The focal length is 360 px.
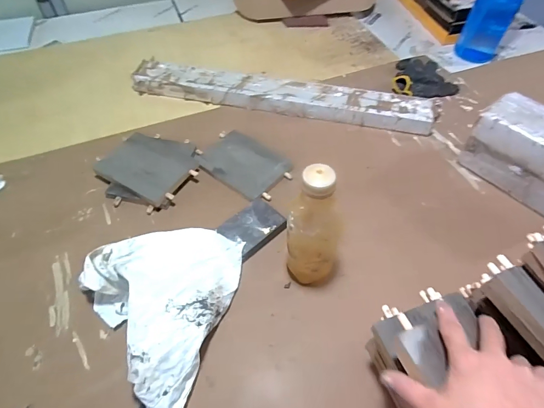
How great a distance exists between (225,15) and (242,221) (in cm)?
77.3

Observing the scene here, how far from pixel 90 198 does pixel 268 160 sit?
33.1cm

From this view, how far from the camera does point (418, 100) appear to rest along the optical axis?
2.525 ft

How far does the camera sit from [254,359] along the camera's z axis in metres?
0.486

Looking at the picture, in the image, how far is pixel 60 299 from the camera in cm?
53.1

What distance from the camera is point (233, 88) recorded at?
0.789 meters

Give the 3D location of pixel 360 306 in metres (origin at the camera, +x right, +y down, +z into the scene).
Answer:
(0.132, 0.154, 0.535)

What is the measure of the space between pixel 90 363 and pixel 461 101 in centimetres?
89.3

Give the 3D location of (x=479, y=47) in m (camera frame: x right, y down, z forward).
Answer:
(0.563, -0.423, 0.970)

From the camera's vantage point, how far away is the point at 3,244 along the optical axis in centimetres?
58.6

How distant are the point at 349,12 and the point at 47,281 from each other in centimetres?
106.7

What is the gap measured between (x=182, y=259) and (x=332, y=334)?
0.240 metres

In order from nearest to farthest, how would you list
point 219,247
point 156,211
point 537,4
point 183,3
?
point 219,247, point 156,211, point 183,3, point 537,4

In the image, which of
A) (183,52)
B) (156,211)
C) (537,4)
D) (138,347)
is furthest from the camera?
(537,4)

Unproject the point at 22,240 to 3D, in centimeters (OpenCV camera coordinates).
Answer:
(-41.3, 6.0, 59.3)

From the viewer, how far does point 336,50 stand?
37.76 inches

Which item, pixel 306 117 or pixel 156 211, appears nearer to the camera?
pixel 156 211

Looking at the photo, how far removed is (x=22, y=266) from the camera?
0.559 m

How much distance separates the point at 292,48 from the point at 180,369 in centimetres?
82.8

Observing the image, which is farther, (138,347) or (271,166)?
(271,166)

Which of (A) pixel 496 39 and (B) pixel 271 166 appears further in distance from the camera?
(A) pixel 496 39

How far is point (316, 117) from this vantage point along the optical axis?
0.778 metres

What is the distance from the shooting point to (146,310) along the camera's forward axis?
0.430 m
